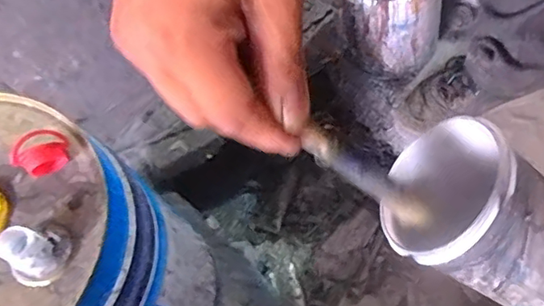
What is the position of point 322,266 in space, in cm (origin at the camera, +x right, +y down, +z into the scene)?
(9.6, 20.7, 96.6)

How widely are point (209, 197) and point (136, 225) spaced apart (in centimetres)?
57.9

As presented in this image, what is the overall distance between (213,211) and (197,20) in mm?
920

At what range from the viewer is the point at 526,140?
74.8 centimetres

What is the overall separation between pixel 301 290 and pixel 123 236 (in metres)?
0.558

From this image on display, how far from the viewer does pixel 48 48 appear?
72.8 centimetres

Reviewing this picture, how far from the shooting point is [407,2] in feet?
2.226

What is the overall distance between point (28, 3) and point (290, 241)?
23.23 inches

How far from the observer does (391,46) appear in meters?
0.766

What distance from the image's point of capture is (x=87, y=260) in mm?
449

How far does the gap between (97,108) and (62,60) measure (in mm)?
116

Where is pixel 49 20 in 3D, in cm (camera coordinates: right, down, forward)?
(-25.6, -15.7, 70.5)

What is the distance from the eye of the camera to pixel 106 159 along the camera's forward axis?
50.2cm

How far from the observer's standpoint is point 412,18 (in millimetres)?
712

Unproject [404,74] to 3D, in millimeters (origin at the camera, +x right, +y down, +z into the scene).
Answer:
(216, -127, 835)

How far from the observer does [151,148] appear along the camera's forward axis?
2.990ft

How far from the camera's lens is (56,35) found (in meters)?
0.723
